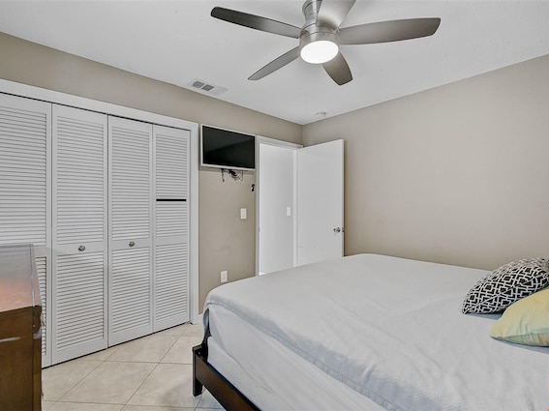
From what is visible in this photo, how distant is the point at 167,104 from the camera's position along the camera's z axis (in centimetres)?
269

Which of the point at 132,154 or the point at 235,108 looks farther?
the point at 235,108

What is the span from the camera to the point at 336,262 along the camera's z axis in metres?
2.41

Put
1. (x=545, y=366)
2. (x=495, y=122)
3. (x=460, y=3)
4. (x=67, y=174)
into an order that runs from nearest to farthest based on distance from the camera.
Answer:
(x=545, y=366) < (x=460, y=3) < (x=67, y=174) < (x=495, y=122)

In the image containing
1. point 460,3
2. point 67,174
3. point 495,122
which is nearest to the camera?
point 460,3

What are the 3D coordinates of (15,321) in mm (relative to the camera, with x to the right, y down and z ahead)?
(-622, 278, 649)

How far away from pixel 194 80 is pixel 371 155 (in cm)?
212

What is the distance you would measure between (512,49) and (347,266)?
2.07 meters

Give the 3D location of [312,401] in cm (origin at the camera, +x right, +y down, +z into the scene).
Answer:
(14, 74, 106)

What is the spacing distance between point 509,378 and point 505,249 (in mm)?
2057

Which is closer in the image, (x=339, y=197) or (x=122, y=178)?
(x=122, y=178)

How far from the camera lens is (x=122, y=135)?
2400mm

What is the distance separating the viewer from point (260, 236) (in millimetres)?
4674

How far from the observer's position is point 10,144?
1.88 metres

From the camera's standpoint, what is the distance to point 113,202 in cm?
236

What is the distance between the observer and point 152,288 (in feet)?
8.58

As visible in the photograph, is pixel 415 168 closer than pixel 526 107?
No

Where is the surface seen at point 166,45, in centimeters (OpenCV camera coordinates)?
(-81, -118, 205)

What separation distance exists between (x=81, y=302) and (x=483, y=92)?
3.87 m

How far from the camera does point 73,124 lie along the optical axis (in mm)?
2146

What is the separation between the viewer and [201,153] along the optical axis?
2.91m

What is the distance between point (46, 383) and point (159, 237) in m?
1.28

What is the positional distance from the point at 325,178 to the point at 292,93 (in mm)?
1153
